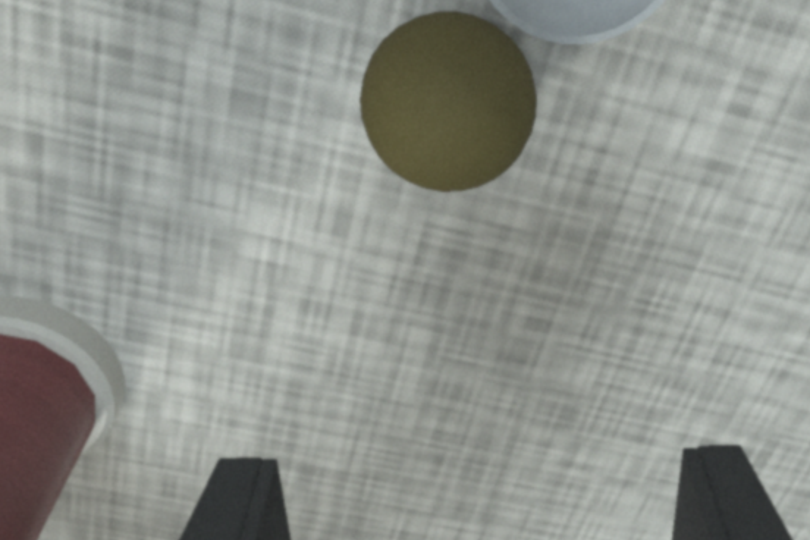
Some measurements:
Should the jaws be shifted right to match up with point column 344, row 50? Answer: no
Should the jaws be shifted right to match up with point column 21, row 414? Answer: no
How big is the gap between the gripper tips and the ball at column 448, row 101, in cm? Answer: 21.8 cm
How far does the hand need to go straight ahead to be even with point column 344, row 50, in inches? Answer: 11.1 in
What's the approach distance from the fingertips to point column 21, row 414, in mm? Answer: 224 mm
